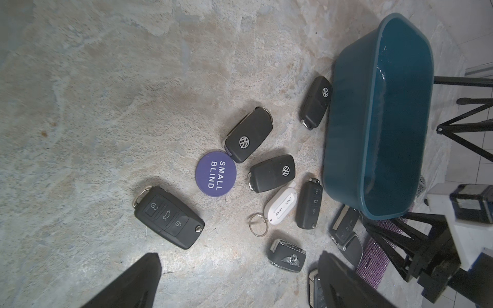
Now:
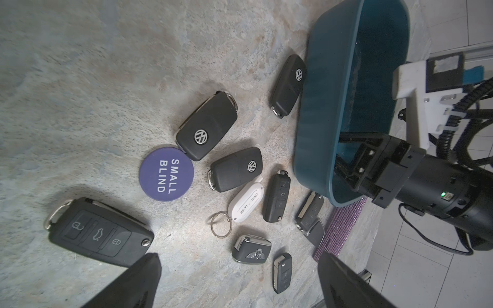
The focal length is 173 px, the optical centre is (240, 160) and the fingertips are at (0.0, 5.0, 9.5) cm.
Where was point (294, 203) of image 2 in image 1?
[327, 214]
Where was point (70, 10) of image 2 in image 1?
[163, 56]
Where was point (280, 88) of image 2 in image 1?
[309, 104]
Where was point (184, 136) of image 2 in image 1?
[231, 141]
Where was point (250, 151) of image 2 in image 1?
[284, 158]
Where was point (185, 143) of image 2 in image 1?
[232, 147]
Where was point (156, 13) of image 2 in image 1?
[214, 53]
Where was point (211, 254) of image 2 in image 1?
[249, 254]
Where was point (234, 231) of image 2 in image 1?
[269, 235]
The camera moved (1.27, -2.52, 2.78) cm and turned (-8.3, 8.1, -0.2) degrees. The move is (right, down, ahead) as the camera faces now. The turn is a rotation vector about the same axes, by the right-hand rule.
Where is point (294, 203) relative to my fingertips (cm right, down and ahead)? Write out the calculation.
Same point in image 1: (327, 214)
Lens distortion: small
With the camera's turn undone = (327, 214) rotated by (8.3, -8.1, 0.2) degrees = (296, 185)
Shift in y = 185 - 203 = -18 px
Pixels from centre = 185 - 160 = 25 px
Depth = (focal length × move down - pixels from centre × move ahead) / shift = (173 × (-2.52) - 25 × 2.78) / (-18) = (-435.96 - 69.5) / (-18) = -505.46 / (-18) = 28.1 cm
Right of the camera ≈ 8.8 cm
Down from the camera ≈ 6.5 cm
From the fingertips = (right, down, depth) - fingertips = (8.8, 6.5, 28.1) - (0.0, 5.0, 9.5) = (8.8, 1.5, 18.6) cm
If I closed now, would that point be between the fingertips? no
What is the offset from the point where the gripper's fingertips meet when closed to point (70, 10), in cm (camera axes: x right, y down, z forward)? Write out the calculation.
Same point in image 1: (163, 56)
Lens distortion: small
With the camera's turn undone = (163, 56) rotated by (8.3, -8.1, 0.2) degrees = (121, 7)
Shift in x = 121 - 70 = 51 px
Pixels from centre = 121 - 240 = -119 px
Depth = (focal length × move right - pixels from centre × move ahead) / shift = (173 × 1.27 - (-119) × 2.78) / 51 = (219.71 - (-330.82)) / 51 = 550.53 / 51 = 10.8 cm
Right of the camera ≈ -10.6 cm
Down from the camera ≈ -8.9 cm
From the fingertips = (right, down, depth) - fingertips = (-10.6, -8.9, 10.8) - (0.0, 5.0, 9.5) = (-10.6, -13.9, 1.3) cm
If I closed now, would that point be between the fingertips? no
